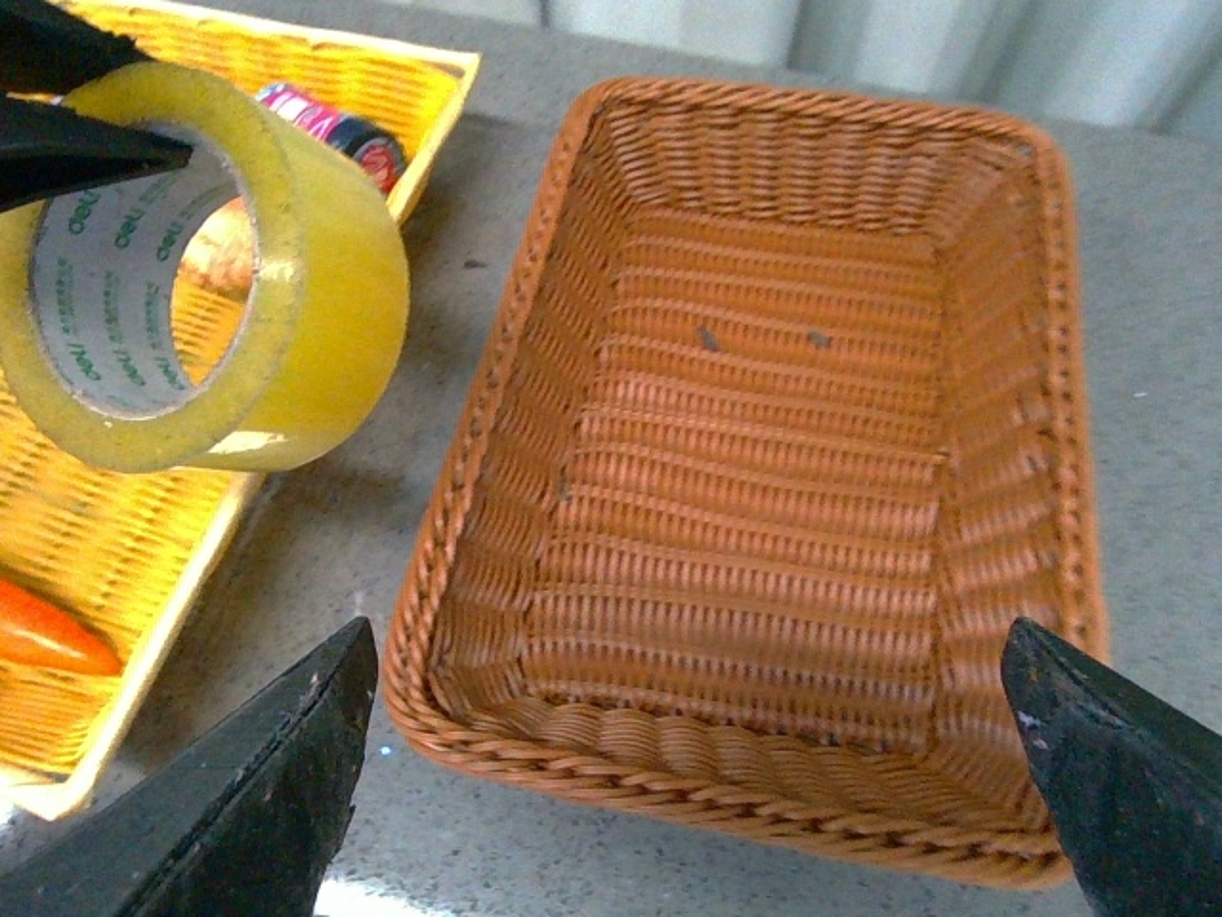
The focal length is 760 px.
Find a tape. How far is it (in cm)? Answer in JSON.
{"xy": [287, 287], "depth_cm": 18.8}
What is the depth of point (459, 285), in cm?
41.7
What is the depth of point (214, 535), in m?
0.288
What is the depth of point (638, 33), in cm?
51.1
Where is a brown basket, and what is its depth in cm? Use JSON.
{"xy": [764, 440], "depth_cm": 35.4}
